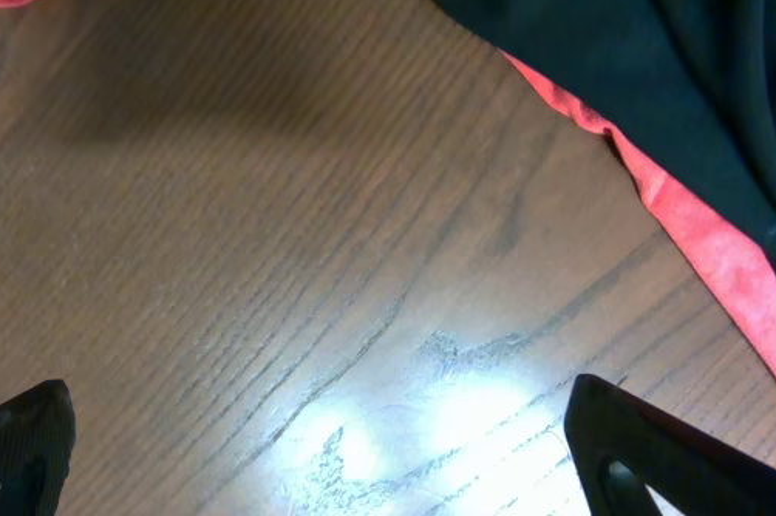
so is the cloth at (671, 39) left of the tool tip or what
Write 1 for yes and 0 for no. 0
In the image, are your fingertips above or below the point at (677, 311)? below
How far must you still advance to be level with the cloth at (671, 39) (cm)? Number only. 12.3
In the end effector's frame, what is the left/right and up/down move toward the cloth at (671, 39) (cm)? 12.9 to the right, then 6.1 up
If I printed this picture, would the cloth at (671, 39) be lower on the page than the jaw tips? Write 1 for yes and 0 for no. 0
